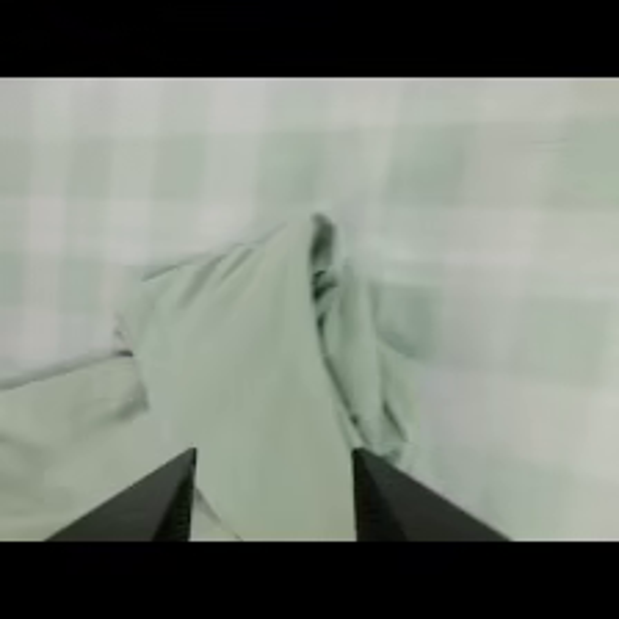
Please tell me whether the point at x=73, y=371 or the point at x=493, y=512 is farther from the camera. The point at x=73, y=371.
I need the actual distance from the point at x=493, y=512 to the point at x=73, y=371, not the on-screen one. 29.1 centimeters.
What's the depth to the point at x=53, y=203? 45.2 centimeters.
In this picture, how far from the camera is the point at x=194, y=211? 39.2 centimeters.
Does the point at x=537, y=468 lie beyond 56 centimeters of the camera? No.
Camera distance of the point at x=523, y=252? 29.7 centimeters.
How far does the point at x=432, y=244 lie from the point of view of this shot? 31.9 centimeters.
